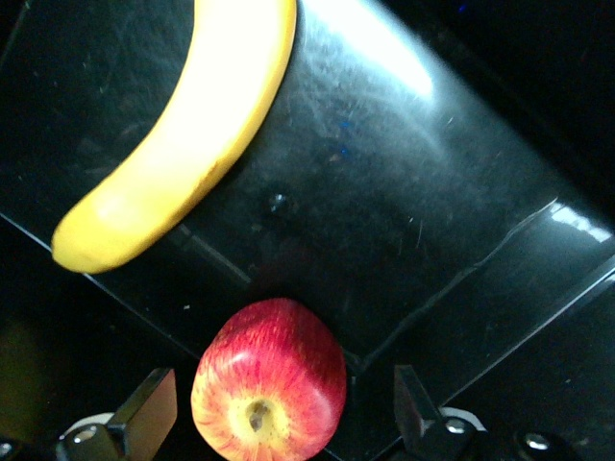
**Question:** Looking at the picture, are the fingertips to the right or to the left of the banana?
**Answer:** Right

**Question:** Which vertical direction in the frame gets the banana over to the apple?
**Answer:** Down

